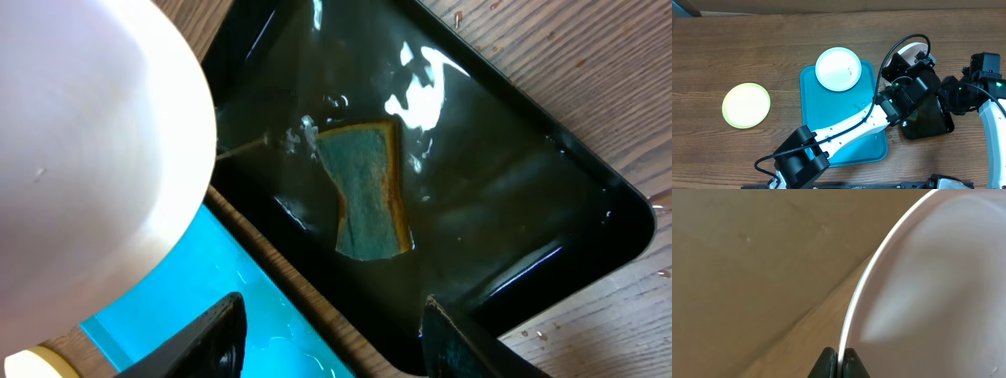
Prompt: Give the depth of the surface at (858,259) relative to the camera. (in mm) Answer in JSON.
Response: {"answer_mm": 527}

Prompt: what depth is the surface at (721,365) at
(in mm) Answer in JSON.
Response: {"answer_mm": 656}

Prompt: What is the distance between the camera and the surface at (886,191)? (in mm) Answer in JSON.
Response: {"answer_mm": 439}

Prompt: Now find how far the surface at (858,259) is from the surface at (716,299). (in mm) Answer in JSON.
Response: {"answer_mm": 320}

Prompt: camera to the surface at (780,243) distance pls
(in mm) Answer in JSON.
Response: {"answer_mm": 455}

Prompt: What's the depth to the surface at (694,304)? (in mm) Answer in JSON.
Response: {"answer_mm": 499}

